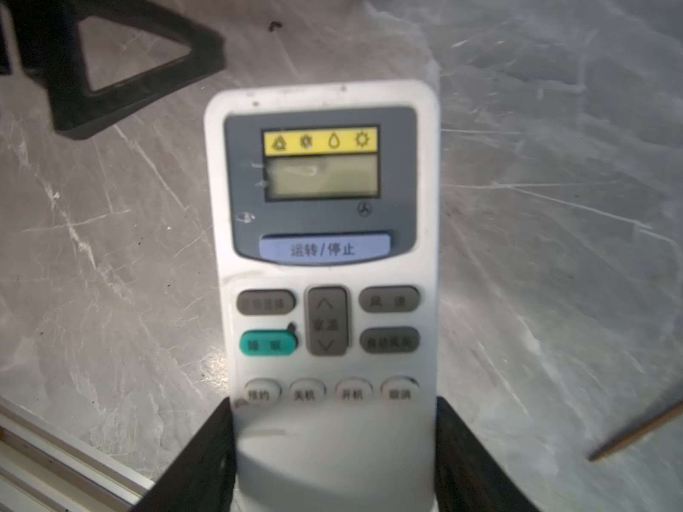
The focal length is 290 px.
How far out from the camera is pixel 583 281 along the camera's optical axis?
196 mm

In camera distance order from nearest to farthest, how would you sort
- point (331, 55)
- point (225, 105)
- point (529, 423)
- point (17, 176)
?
point (225, 105) < point (529, 423) < point (331, 55) < point (17, 176)

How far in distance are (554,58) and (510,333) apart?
0.604 feet

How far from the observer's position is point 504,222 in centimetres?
20.6

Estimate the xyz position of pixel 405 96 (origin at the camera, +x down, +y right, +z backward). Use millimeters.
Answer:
(-37, 16, -71)

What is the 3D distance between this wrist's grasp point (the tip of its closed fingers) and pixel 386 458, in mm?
21

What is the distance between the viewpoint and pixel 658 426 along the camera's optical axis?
0.610 ft

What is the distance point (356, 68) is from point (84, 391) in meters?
0.364

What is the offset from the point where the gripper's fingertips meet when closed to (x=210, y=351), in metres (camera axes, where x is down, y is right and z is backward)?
(0.027, -0.108, -0.147)

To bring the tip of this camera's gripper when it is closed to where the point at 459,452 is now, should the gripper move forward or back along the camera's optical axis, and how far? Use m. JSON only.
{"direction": "back", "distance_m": 0.023}

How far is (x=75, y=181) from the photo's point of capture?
0.903ft

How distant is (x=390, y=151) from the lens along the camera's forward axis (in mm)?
72

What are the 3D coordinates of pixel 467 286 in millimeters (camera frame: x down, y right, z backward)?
(20, 90, -209)

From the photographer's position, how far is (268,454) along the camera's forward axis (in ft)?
0.272

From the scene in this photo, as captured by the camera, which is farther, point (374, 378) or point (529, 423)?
point (529, 423)

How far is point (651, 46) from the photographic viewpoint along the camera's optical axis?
19.3 cm

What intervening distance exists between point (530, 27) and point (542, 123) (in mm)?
68

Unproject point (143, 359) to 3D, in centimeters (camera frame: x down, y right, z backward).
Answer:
(8.6, -17.7, -25.5)

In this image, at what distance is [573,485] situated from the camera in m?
0.194

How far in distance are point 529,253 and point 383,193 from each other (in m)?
0.176

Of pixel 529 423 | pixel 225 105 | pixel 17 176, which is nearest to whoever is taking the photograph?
pixel 225 105

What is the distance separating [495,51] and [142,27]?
0.737 feet

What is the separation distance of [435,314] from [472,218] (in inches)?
6.05

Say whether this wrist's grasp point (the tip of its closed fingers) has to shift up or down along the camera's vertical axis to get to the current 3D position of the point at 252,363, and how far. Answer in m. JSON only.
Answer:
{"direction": "up", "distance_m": 0.020}

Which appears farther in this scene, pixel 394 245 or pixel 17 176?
pixel 17 176

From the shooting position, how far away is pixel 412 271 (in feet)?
0.251
